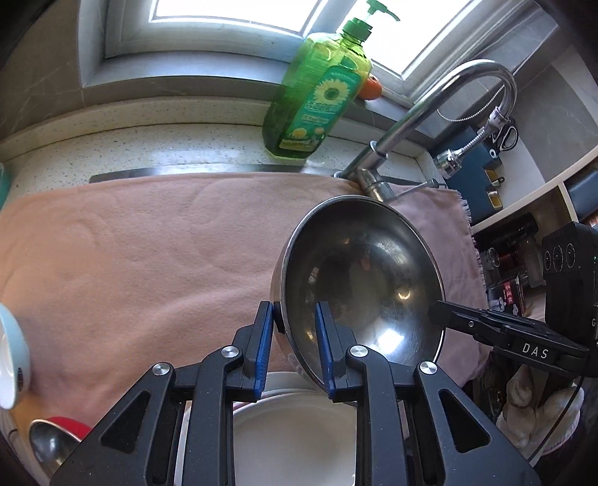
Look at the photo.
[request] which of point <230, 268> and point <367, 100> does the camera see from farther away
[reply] point <367, 100>
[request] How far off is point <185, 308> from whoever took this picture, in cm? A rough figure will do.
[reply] 19
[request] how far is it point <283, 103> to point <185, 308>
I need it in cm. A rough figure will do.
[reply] 28
